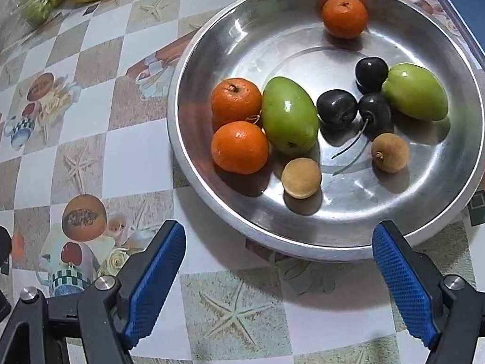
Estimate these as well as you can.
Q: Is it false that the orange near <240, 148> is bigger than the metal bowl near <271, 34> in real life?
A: yes
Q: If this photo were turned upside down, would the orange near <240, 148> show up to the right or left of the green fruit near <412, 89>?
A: right
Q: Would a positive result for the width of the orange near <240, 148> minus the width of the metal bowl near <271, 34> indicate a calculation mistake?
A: yes
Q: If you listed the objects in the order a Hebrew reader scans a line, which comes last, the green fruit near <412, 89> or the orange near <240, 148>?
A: the orange
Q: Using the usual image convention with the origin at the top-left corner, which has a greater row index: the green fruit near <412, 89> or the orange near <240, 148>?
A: the orange
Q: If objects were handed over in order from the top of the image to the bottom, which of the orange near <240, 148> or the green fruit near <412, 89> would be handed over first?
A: the green fruit
